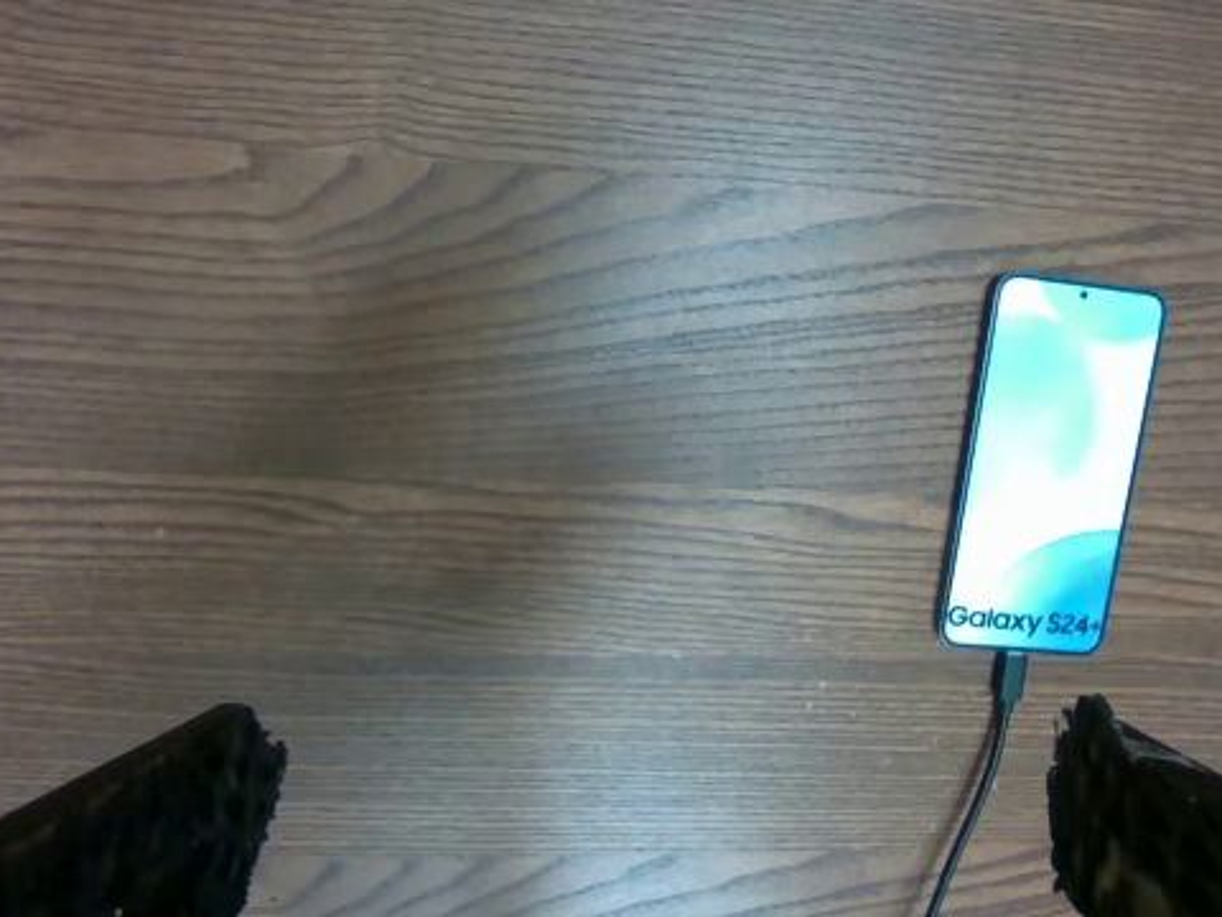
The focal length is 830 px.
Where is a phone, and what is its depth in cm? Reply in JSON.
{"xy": [1070, 332], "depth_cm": 33.6}
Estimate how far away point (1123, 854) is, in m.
0.083
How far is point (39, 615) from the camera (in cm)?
31.6
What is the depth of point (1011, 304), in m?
0.332
